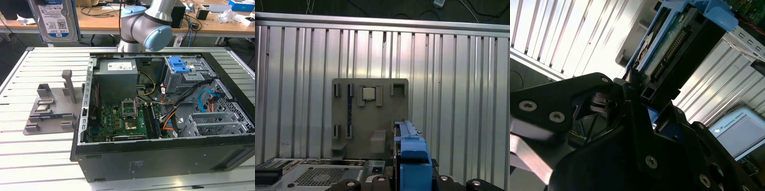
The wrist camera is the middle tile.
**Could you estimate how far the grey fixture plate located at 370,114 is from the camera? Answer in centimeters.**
Roughly 48 centimeters.

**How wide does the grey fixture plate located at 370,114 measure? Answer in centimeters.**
Roughly 20 centimeters.

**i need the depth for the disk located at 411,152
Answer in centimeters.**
Roughly 12 centimeters.

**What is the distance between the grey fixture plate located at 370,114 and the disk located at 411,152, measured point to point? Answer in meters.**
Roughly 0.38 meters.

